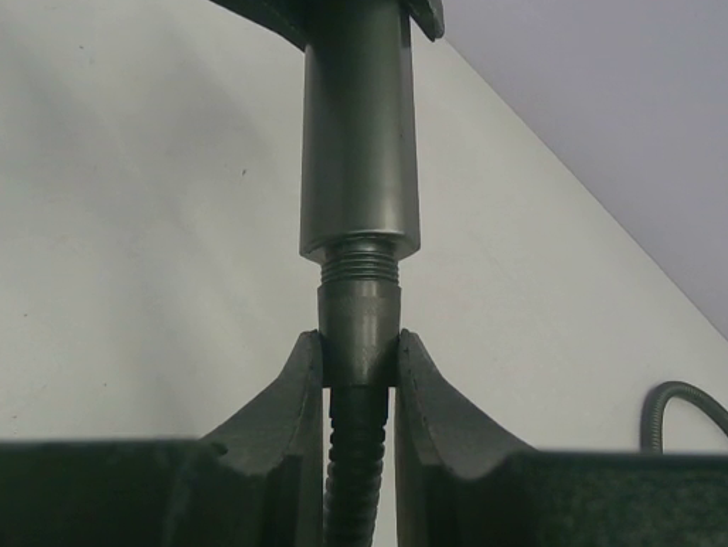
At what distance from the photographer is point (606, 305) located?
1.746ft

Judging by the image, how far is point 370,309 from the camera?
0.450 feet

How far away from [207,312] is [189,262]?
35mm

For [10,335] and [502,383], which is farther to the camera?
[502,383]

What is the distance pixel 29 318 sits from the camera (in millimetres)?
263

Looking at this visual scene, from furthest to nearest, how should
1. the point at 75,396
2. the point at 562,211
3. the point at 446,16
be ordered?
the point at 446,16 → the point at 562,211 → the point at 75,396

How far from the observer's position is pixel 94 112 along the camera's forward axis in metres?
0.362

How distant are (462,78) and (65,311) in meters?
0.570

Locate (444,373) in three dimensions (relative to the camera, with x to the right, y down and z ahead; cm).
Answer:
(5.4, 6.7, 37.1)

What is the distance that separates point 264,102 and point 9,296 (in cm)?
26.2

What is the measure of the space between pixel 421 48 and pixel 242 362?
533 mm

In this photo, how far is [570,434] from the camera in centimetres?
39.5

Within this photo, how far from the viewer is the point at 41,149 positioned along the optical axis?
0.325 m

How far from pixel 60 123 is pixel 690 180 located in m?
0.607

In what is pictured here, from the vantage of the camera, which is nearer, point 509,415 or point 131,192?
point 131,192

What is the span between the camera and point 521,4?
0.680 m

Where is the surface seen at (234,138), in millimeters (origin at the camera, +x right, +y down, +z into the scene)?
(-97, -101, 414)

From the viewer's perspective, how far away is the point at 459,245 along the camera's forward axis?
47.0 centimetres

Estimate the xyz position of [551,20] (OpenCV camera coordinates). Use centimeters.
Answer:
(22.6, -30.4, 66.1)

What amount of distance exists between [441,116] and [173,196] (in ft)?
1.139

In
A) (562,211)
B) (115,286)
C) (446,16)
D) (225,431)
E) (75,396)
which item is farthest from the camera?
(446,16)

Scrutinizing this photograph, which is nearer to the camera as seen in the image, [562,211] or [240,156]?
[240,156]

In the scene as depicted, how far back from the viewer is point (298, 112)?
474 mm
